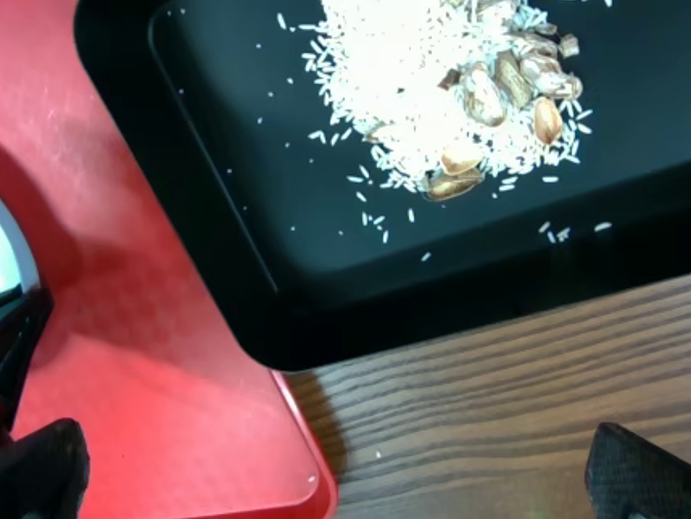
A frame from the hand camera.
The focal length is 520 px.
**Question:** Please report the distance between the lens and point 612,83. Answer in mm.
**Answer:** Around 208 millimeters.

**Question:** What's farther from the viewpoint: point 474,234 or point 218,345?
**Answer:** Point 218,345.

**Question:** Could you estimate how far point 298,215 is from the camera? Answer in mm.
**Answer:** Around 259 millimeters.

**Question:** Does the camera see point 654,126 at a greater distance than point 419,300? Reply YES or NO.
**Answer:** NO.

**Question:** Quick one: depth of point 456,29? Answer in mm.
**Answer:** Around 202 millimeters.

